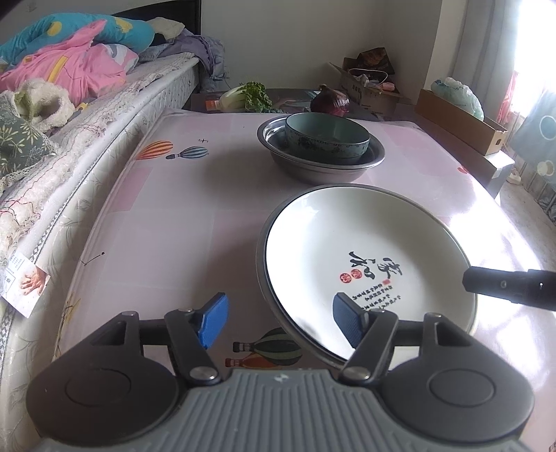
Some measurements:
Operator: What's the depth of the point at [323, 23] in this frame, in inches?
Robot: approximately 52.3 in
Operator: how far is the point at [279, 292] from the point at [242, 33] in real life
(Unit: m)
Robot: approximately 1.859 m
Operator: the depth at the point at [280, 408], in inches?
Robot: approximately 1.9 in
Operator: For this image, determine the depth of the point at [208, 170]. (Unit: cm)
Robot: approximately 32.9 cm
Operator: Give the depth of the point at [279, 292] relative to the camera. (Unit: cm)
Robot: approximately 17.2 cm
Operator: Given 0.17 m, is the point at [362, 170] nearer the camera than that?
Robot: no
